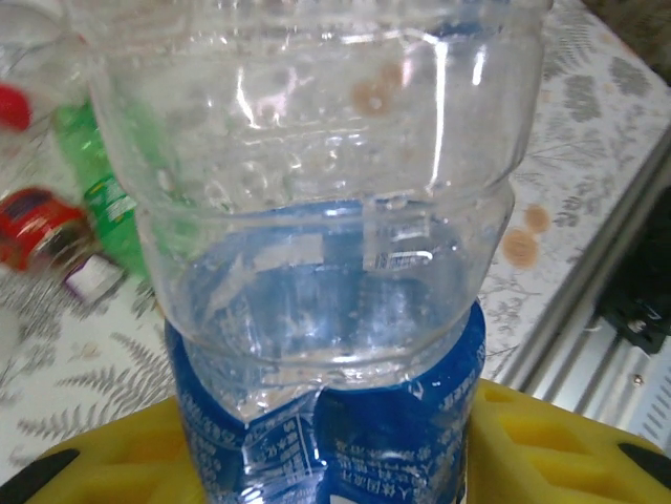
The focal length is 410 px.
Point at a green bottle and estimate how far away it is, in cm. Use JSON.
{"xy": [110, 207], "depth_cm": 25.0}
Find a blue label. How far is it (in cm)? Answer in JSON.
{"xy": [385, 445], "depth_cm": 4.2}
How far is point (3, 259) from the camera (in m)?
0.25
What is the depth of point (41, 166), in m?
0.30
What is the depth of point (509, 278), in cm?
37.5
